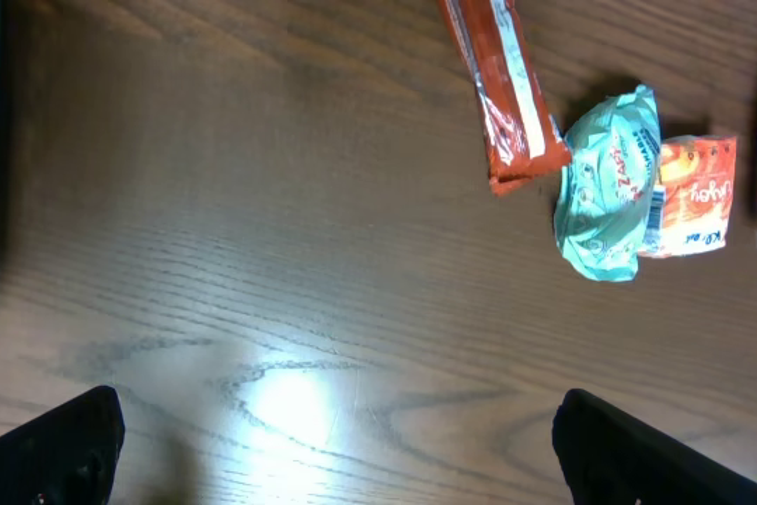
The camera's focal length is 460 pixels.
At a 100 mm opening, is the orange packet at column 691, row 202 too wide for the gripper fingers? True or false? False.
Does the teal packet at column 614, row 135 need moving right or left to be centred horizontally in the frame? left
